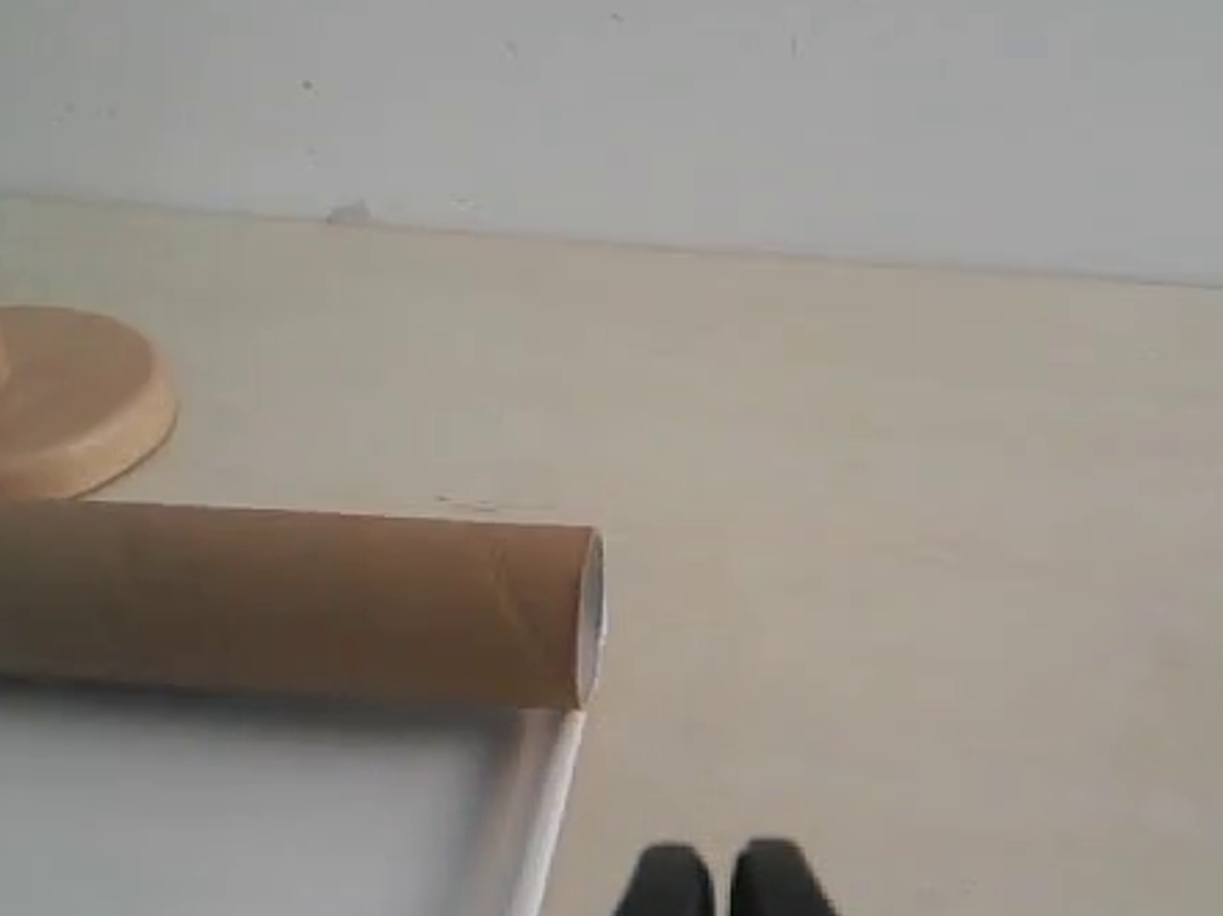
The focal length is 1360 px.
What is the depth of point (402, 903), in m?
0.336
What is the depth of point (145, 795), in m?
0.360
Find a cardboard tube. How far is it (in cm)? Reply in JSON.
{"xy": [48, 590], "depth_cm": 35.6}
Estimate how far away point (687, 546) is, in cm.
46.5
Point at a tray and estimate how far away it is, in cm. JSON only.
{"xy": [195, 903], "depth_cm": 33.3}
